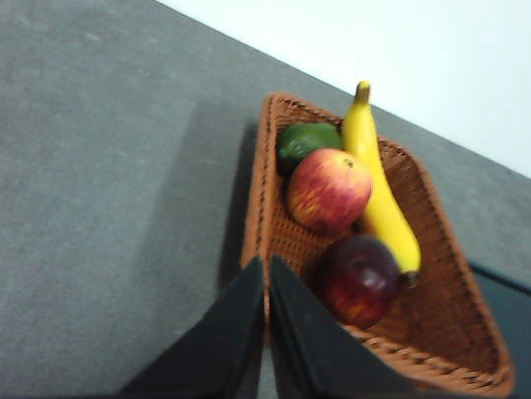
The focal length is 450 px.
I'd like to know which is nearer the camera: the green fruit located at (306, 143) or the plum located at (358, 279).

The plum.

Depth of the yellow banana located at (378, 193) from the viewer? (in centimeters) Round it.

42 cm from the camera.

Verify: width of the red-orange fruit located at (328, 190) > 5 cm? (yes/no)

Yes

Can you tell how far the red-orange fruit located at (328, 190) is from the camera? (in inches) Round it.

It's 14 in away.

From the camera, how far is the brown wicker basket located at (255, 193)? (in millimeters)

I'd say 318 mm.

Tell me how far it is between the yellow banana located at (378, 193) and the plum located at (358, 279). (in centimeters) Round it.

Around 14 cm.

